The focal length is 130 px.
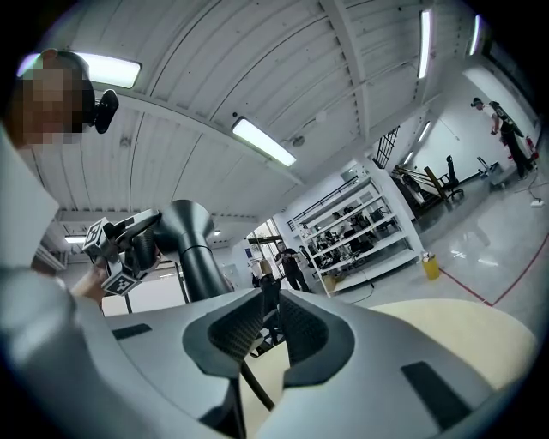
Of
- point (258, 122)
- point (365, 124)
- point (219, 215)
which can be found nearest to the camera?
point (258, 122)

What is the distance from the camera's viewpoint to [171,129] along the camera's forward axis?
108.0 centimetres

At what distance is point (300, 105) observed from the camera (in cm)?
146.1

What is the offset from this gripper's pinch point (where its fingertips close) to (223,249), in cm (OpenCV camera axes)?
(-190.0, 94.6, 485.3)

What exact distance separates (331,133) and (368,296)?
10.302ft

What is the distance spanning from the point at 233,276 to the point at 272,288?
3.115 meters

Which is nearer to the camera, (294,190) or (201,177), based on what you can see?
(201,177)

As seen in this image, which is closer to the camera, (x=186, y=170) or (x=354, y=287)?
(x=186, y=170)

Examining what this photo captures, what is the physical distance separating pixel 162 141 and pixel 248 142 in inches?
44.74

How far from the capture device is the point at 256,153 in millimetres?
1785

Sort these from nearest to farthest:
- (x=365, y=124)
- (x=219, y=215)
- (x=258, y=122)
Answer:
(x=258, y=122)
(x=365, y=124)
(x=219, y=215)

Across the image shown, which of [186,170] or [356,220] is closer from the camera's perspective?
[186,170]

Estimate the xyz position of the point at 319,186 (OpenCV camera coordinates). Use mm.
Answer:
(3248, -2593, 8275)

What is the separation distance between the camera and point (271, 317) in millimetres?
1255

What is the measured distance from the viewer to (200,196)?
235.0 centimetres

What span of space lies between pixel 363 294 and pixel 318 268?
104.9 centimetres

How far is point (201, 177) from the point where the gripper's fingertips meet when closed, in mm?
2358

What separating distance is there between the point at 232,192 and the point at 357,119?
3.124 metres

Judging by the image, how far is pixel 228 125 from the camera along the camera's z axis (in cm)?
139.6

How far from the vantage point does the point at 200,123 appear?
3.383 feet

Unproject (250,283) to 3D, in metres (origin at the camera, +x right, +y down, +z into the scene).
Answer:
(-0.822, 2.356, 4.944)

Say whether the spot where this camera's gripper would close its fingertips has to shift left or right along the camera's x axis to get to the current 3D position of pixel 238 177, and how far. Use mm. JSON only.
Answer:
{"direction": "left", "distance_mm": 634}

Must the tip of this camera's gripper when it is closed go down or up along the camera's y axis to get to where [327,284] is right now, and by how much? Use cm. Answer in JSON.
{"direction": "down", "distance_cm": 121.7}

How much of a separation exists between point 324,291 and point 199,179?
3665mm

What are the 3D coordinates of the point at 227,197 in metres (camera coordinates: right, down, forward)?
(-0.970, -0.607, 2.777)

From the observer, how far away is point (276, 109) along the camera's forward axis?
4.673 ft

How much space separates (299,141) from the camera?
65.39 inches
